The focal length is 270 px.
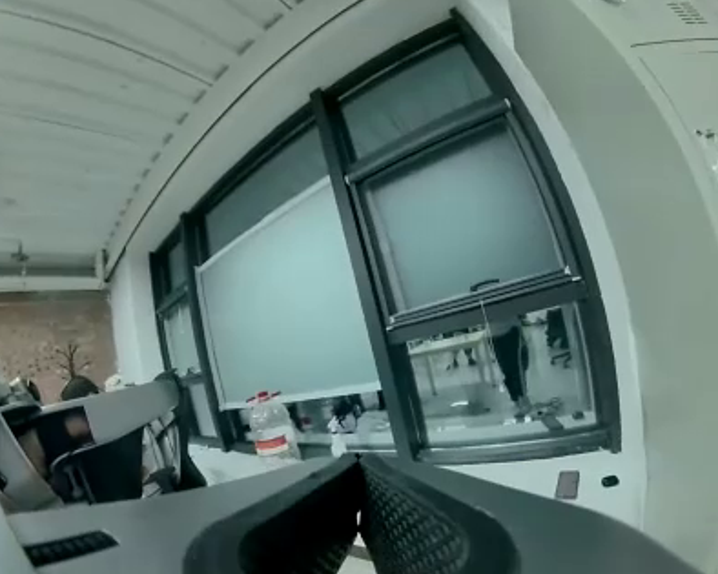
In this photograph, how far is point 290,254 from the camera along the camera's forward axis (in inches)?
65.67

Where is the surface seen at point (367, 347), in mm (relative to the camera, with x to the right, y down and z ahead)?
(42, 302, 1357)

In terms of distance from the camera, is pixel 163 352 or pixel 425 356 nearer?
pixel 425 356

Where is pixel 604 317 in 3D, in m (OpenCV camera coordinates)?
(0.867, 0.086, 0.783)

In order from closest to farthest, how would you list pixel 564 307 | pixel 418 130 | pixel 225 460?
pixel 564 307 → pixel 418 130 → pixel 225 460

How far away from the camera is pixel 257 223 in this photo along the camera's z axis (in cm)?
195.2

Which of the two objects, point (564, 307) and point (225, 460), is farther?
point (225, 460)

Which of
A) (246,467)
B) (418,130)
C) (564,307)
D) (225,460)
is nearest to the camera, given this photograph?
(564,307)

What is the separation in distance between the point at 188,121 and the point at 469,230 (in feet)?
6.67

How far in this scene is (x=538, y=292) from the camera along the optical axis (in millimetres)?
947

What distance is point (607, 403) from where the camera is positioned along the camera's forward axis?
2.680ft

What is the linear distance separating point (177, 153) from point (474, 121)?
2.02 metres

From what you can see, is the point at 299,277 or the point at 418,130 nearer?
the point at 418,130

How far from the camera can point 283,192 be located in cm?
183.2

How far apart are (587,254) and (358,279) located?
0.95 metres

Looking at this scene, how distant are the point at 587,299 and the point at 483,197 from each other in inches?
23.47

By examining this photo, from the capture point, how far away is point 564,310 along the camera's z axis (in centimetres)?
99.4

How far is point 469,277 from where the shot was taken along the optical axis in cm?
115.5

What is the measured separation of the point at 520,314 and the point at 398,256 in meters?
0.61

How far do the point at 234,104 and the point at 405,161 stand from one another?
3.879 ft

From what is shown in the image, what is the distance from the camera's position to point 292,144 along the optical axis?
1.82 metres

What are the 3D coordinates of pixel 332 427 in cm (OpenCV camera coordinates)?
(-14.1, 74.1, 133.9)

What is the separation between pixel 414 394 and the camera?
4.169ft
